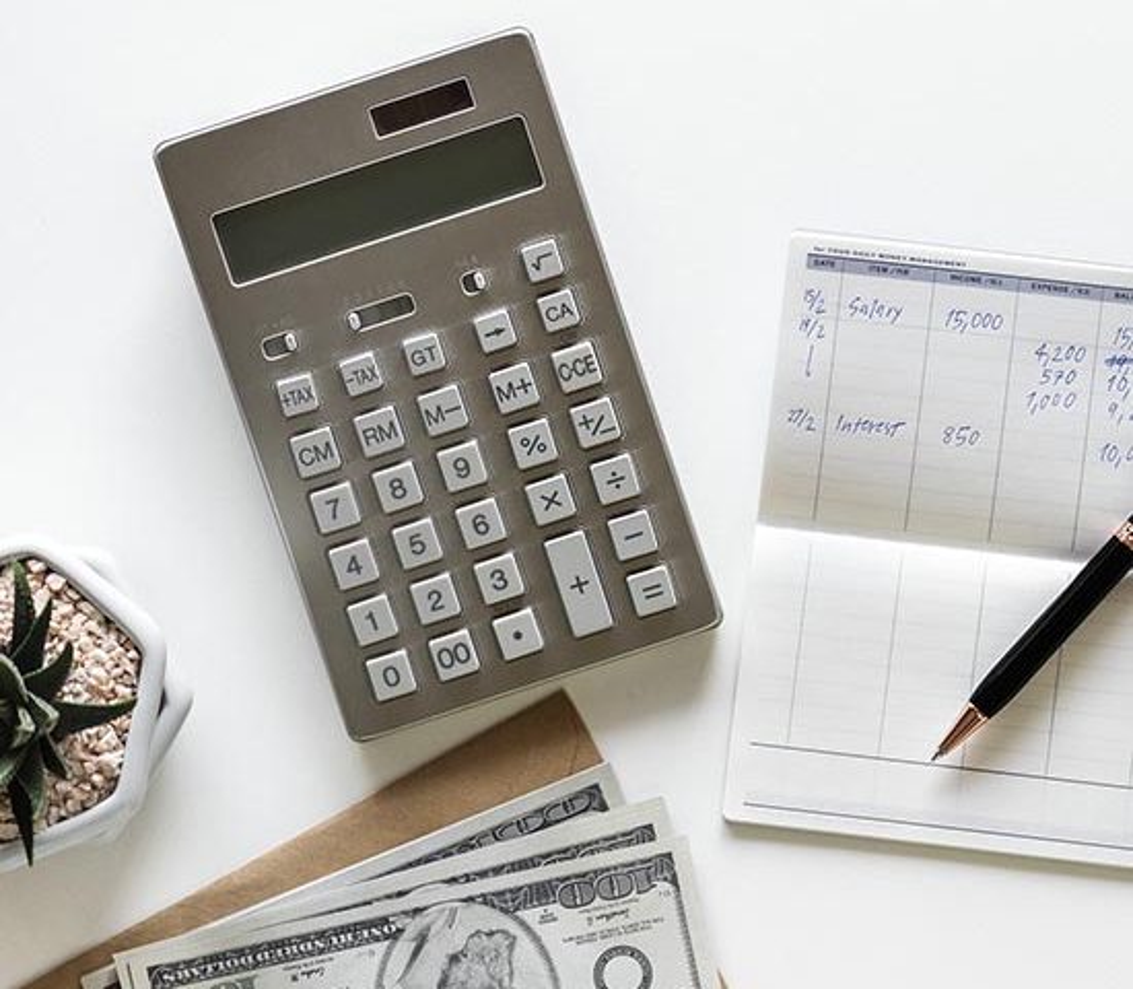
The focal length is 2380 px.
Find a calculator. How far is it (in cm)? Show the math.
Pixel: (435, 384)
Edges: (336, 87), (540, 680)
Apparent size = sqrt((540 - 336)^2 + (680 - 87)^2) = 627 px
True size: about 17.0 cm
Depth = focal length * true size / apparent size = 2380 * 17.0 / 627 = 64.5 cm
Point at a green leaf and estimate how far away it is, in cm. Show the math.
Pixel: (21, 606)
Edges: (13, 652), (21, 563)
Apparent size = sqrt((21 - 13)^2 + (652 - 563)^2) = 89 px
True size: about 2.2 cm
Depth = focal length * true size / apparent size = 2380 * 2.2 / 89 = 58.8 cm
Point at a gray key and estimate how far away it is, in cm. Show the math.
Pixel: (577, 584)
Edges: (563, 536), (594, 631)
Apparent size = sqrt((594 - 563)^2 + (631 - 536)^2) = 100 px
True size: about 2.7 cm
Depth = focal length * true size / apparent size = 2380 * 2.7 / 100 = 64.3 cm
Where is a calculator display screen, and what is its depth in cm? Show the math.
Pixel: (378, 200)
Edges: (225, 250), (534, 151)
Apparent size = sqrt((534 - 225)^2 + (250 - 151)^2) = 324 px
True size: about 8.8 cm
Depth = focal length * true size / apparent size = 2380 * 8.8 / 324 = 64.6 cm
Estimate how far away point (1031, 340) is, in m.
0.66
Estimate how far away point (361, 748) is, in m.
0.67
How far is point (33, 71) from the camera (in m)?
0.66
